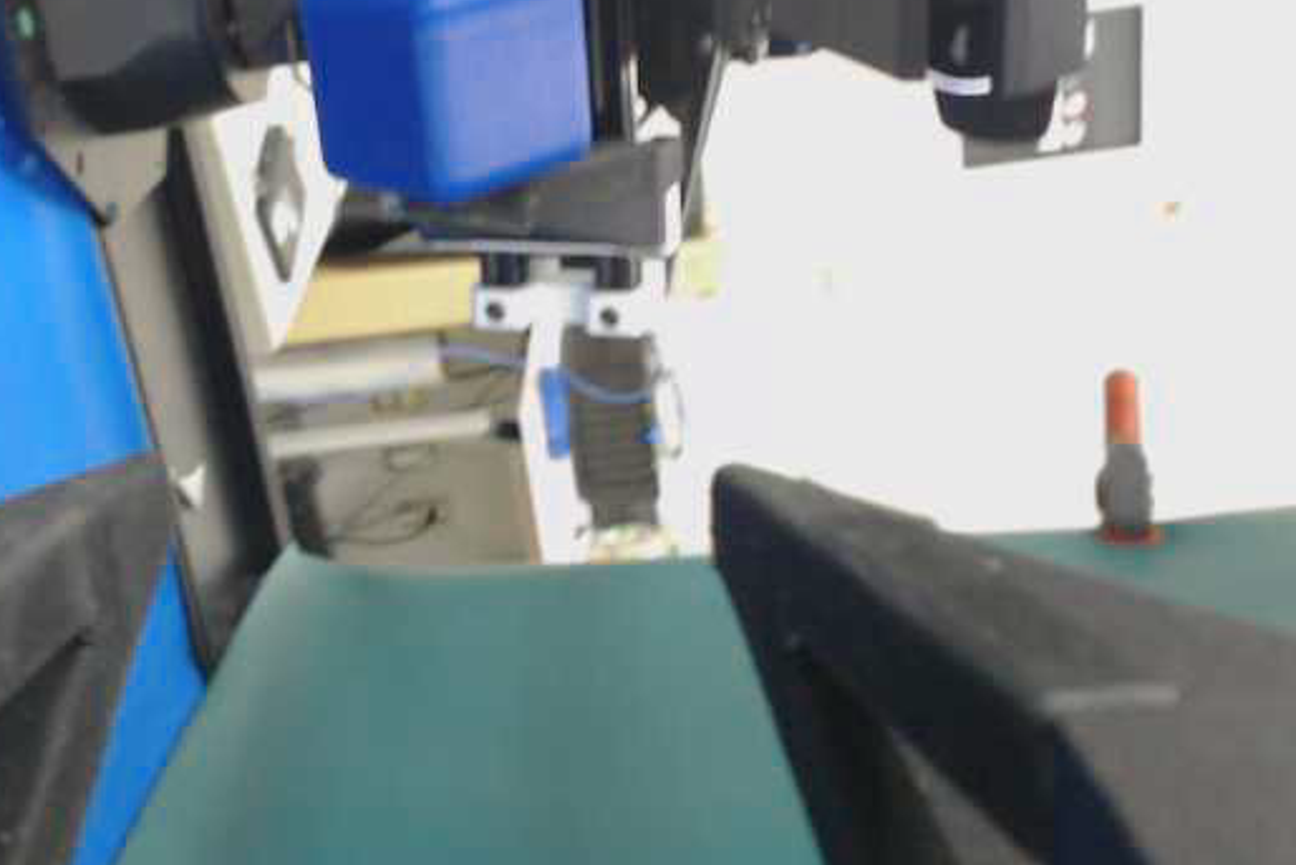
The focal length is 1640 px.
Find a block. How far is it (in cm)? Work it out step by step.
Location: (445, 74)
Endpoints: (313, 98), (586, 66)
Size in pixels = √((586 - 313)² + (98 - 66)²) = 275 px
Real size ≈ 5.3 cm
Distance from the camera = focal length · real size / size in pixels = 1640 · 5.3 / 275 = 31.6 cm
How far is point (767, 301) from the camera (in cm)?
313.6
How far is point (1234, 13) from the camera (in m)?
2.901
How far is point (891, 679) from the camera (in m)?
0.118
